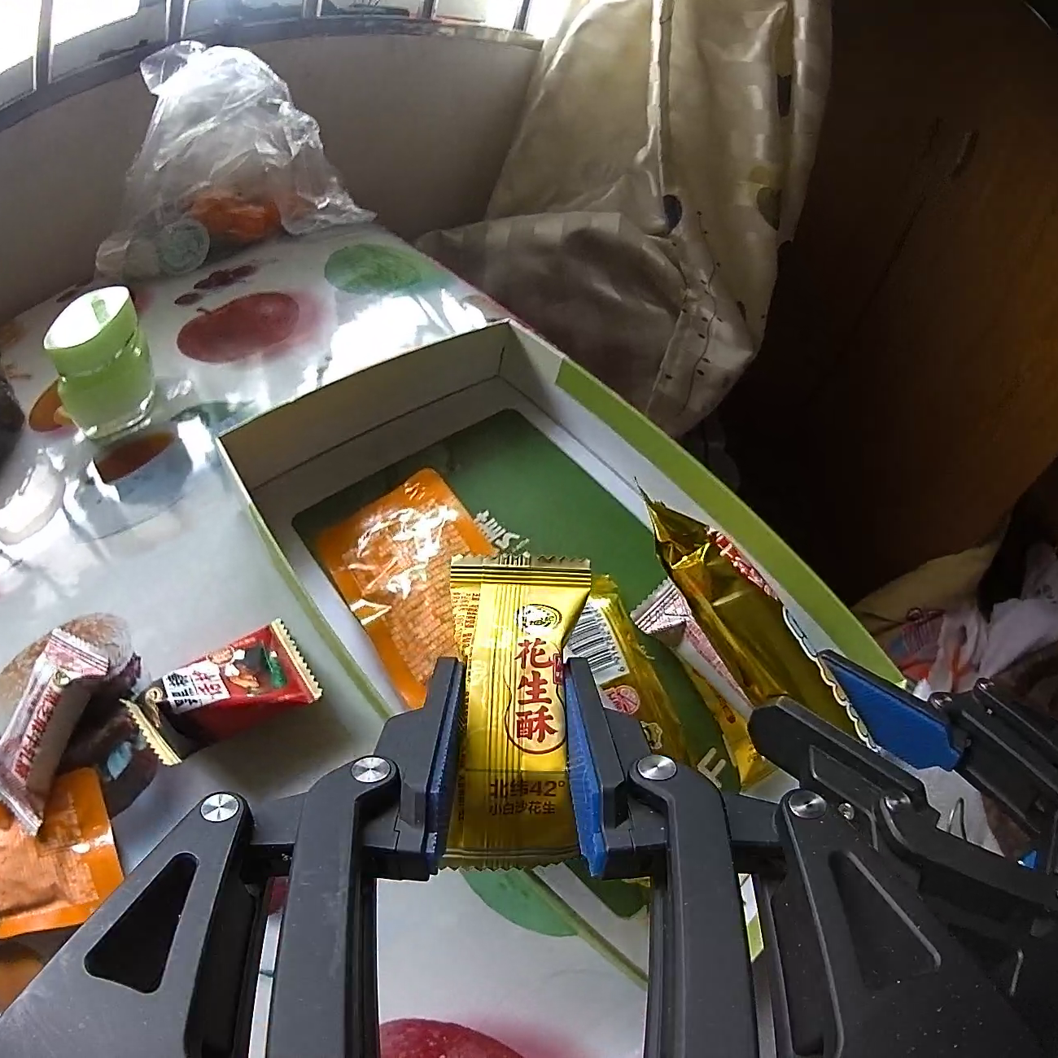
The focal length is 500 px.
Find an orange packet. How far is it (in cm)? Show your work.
Position in the image: (405, 562)
Endpoints: (359, 622), (490, 542)
Span in the image = sqrt((490 - 359)^2 + (622 - 542)^2) = 153 px
Physical span: about 5.3 cm
Distance from the camera = focal length * physical span / span in the image = 500 * 5.3 / 153 = 17.3 cm
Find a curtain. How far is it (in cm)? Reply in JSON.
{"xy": [657, 204], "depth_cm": 44.7}
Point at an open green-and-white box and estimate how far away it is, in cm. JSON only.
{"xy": [365, 387], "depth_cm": 19.6}
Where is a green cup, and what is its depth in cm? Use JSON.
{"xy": [100, 359], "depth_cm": 16.6}
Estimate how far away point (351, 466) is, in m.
0.204
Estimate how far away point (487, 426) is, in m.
0.229
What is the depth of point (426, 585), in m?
0.166
